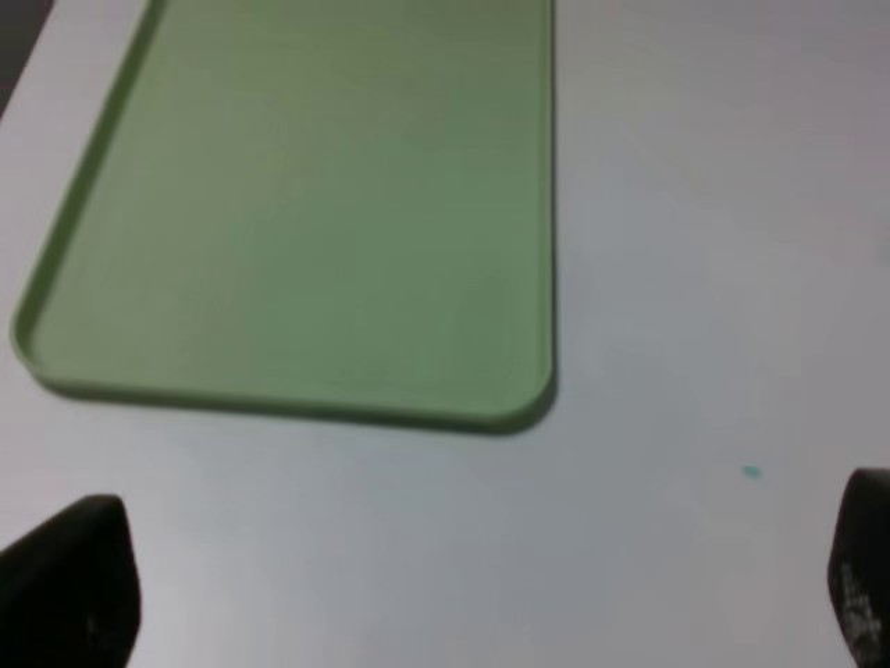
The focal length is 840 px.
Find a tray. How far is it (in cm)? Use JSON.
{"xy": [319, 209], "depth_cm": 46.3}
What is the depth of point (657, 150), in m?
0.509
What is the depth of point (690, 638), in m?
0.347
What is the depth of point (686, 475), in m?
0.388
